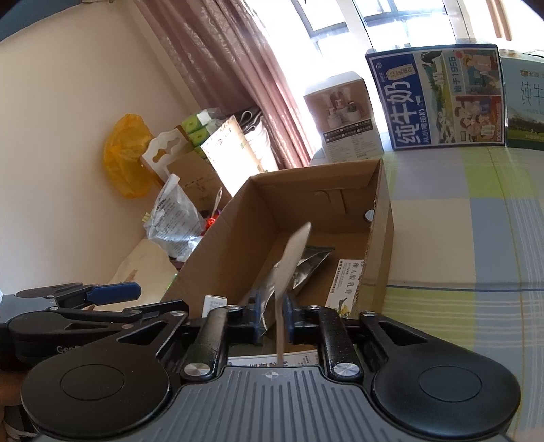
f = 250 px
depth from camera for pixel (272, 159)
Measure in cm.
158.3
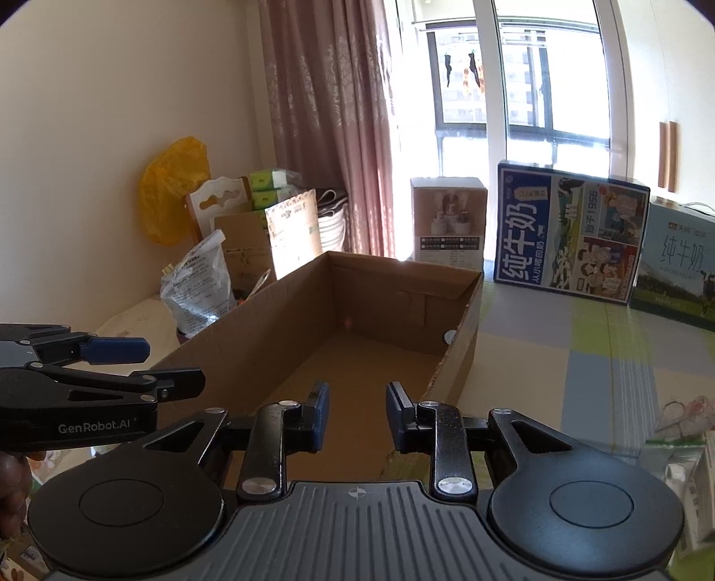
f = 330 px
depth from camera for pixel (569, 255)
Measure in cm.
49.7
